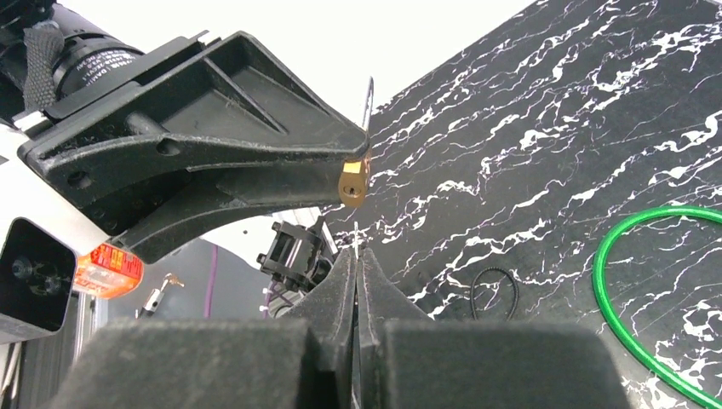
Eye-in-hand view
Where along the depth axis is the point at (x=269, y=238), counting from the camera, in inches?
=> 19.2 inches
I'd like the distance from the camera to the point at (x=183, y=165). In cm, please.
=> 15.1 centimeters
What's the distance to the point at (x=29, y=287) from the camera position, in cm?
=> 15.0 centimeters
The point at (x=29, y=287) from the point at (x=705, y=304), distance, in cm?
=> 57.2 centimeters
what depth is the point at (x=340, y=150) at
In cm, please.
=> 15.5 centimeters
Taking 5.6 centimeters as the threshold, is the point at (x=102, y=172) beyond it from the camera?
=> Yes
